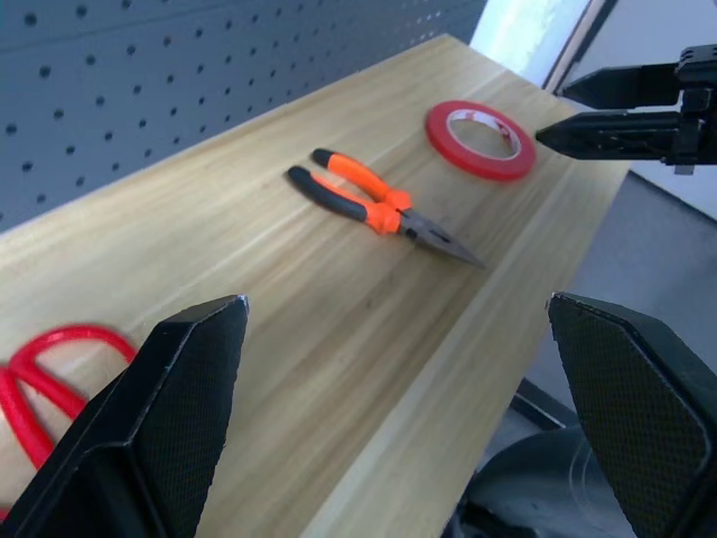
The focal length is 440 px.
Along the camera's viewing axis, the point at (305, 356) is 10.2 in out.
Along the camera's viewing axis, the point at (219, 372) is 3.4 in out.
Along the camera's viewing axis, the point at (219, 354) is 3.4 in out.
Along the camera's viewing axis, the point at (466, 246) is 13.8 in out.
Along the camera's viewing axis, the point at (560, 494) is 14.4 in out.
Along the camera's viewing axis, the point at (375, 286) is 12.0 in out.
